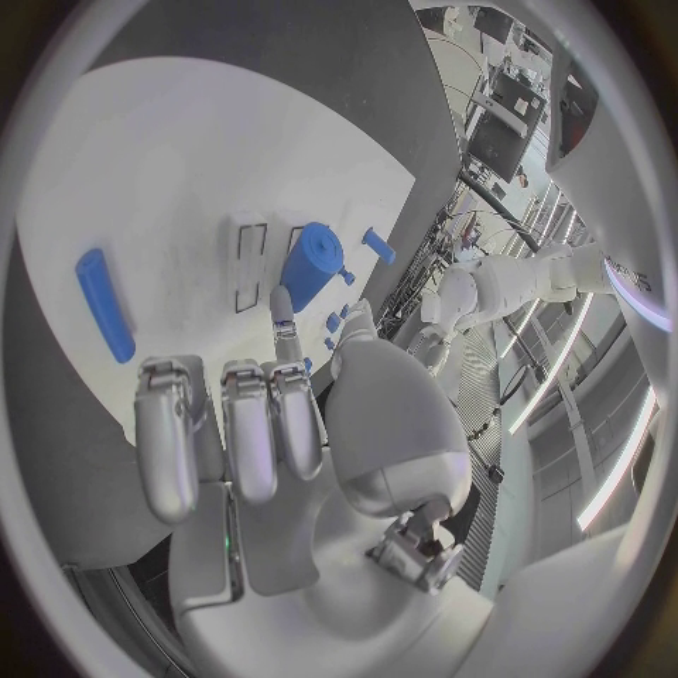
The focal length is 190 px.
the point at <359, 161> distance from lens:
14 centimetres
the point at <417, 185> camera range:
27 centimetres
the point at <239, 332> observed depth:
16 centimetres
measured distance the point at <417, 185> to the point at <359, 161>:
20 centimetres
